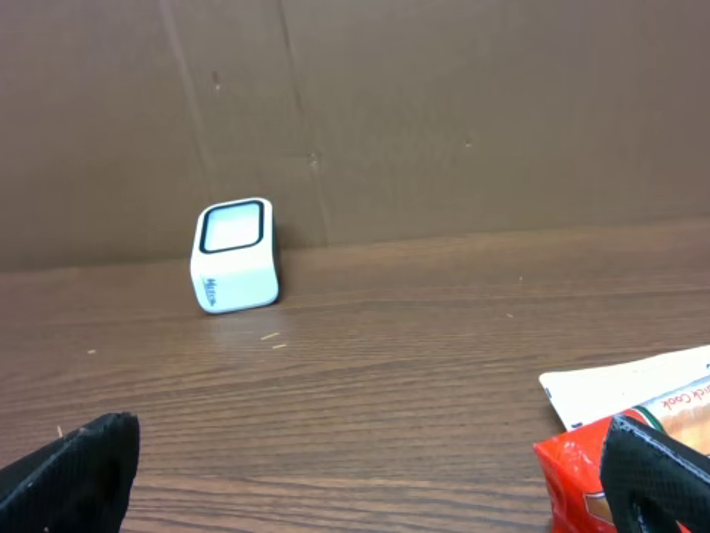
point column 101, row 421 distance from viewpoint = 8.7 centimetres
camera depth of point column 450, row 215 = 62.7 centimetres
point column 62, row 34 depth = 60.0 centimetres
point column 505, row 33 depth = 52.4 centimetres
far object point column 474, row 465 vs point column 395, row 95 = point column 395, row 95
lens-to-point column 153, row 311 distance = 57.2 centimetres
